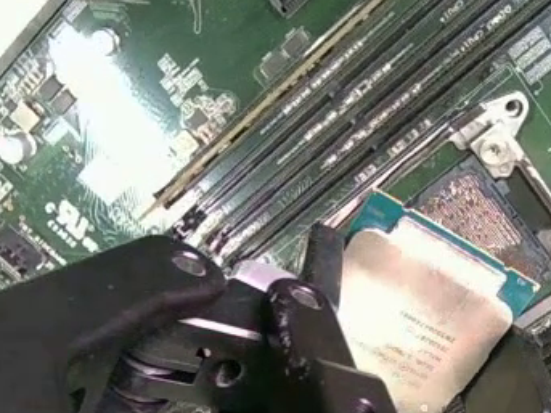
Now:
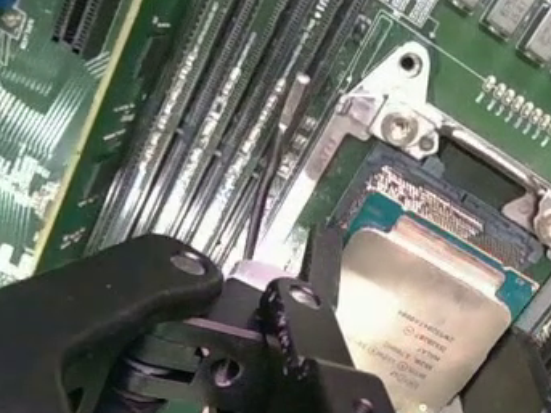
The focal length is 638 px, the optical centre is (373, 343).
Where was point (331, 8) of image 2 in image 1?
[476, 49]
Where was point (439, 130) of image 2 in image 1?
[517, 162]
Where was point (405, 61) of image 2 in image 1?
[510, 104]
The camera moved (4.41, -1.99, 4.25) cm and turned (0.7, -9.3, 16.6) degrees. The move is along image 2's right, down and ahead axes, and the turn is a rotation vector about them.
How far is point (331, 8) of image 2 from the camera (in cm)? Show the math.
In image 1: (476, 49)
Lens distortion: small
Corrected for the turn = (476, 49) rotated by (-0.7, 9.3, -16.6) degrees = (492, 17)
Shift in x = 492 - 331 = 161 px
Pixels from centre = 492 - 373 = 119 px
Depth = (focal length · move right - pixels from centre · move ahead) / shift = (638 · 4.41 - 119 · 4.25) / 161 = (2813.58 - 505.75) / 161 = 2307.83 / 161 = 14.3 cm
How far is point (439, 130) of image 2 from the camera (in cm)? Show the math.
In image 1: (517, 162)
Lens distortion: small
Corrected for the turn = (517, 162) rotated by (-0.7, 9.3, -16.6) degrees = (568, 112)
Shift in x = 568 - 439 = 129 px
Pixels from centre = 568 - 373 = 195 px
Depth = (focal length · move right - pixels from centre · move ahead) / shift = (638 · 4.41 - 195 · 4.25) / 129 = (2813.58 - 828.75) / 129 = 1984.83 / 129 = 15.4 cm
